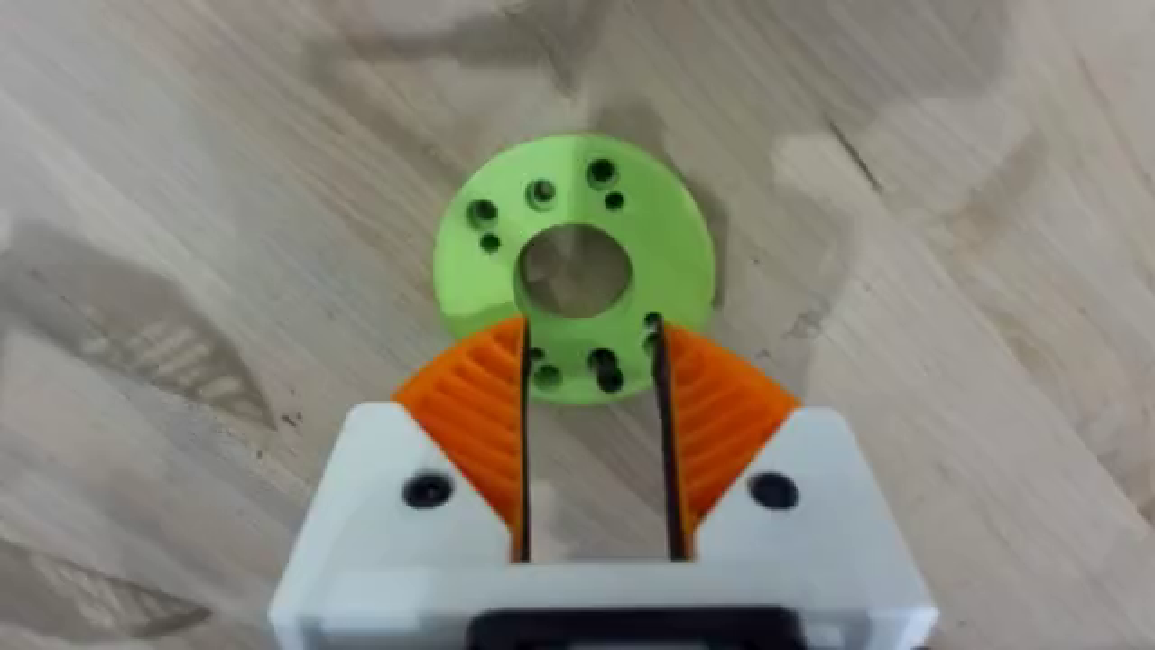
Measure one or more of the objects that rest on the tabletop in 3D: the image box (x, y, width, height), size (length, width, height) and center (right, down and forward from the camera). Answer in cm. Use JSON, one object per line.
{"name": "green plastic ring", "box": [433, 135, 282, 269], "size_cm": [8.3, 8.1, 2.2], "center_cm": [0.0, -2.0, 21.4]}

